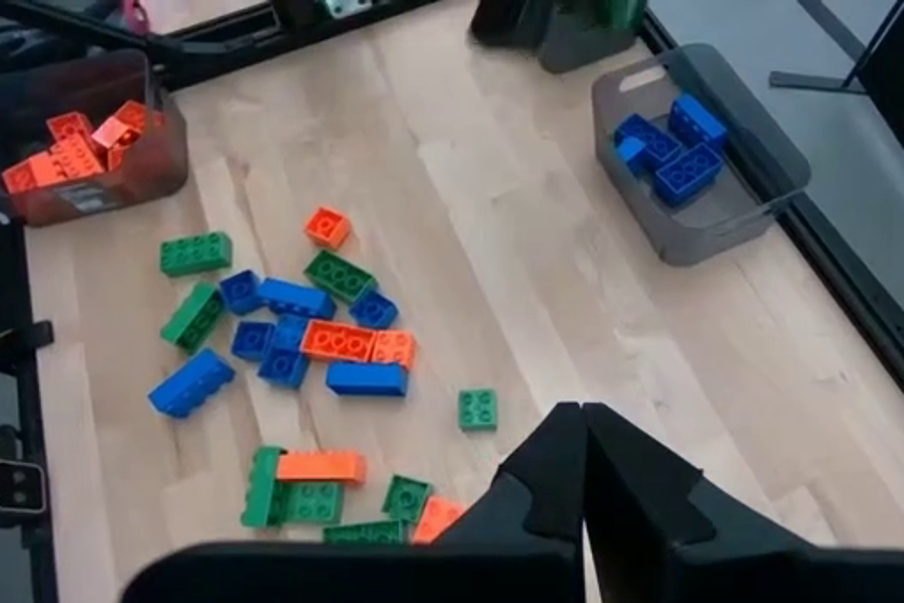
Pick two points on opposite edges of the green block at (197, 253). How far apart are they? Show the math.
True size ≈ 7.1 cm
Edge pixels: (160, 261), (232, 247)
Size in pixels = √((232 − 160)² + (261 − 247)²) = 73 px
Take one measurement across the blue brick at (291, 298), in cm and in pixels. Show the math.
True size ≈ 7.1 cm
Edge pixels: (260, 292), (336, 309)
Size in pixels = √((336 − 260)² + (309 − 292)²) = 78 px
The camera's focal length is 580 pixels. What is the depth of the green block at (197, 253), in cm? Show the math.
Depth = focal length × true size ÷ size in pixels = 580 × 7.1 ÷ 73 = 56.4 cm
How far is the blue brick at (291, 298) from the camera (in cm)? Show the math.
Depth = focal length × true size ÷ size in pixels = 580 × 7.1 ÷ 78 = 52.8 cm
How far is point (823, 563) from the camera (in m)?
0.035
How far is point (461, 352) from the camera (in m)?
0.535
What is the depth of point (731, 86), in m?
0.580
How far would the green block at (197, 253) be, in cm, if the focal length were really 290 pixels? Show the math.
Depth = focal length × true size ÷ size in pixels = 290 × 7.1 ÷ 73 = 28.2 cm
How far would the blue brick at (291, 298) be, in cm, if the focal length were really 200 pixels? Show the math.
Depth = focal length × true size ÷ size in pixels = 200 × 7.1 ÷ 78 = 18.2 cm
